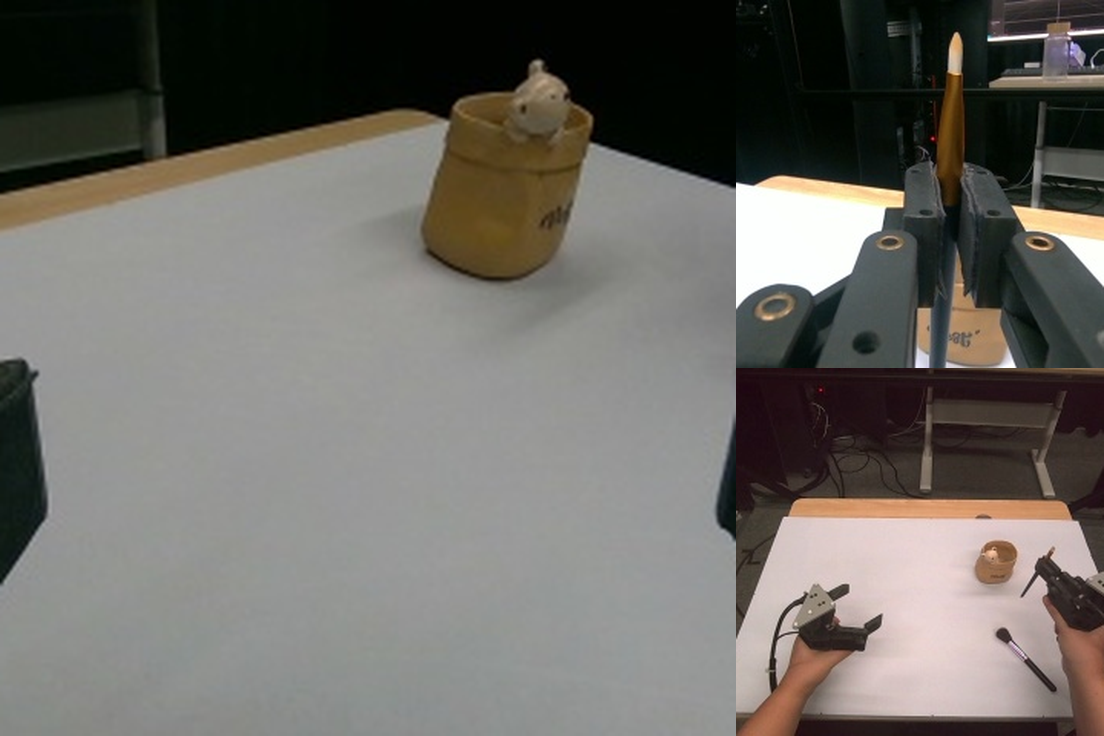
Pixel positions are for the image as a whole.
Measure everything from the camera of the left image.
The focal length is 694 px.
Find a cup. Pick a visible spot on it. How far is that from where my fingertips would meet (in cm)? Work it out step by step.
Where the fingertips would meet: at (369, 401), depth ~ 11.4 cm
Cup: at (501, 196), depth ~ 34.4 cm
Forward = object depth - fingertip depth = 34.4 - 11.4 = 23.0 cm
Right of the fingertips ~ 8.6 cm
Down from the fingertips ~ -8.7 cm
Distance = sqrt(forward**2 + right**2 + down**2) = sqrt(23.0**2 + 8.6**2 + (-8.7)**2) = 26.1 cm
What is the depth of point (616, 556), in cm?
22.1
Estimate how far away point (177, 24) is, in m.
1.884
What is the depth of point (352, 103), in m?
1.370
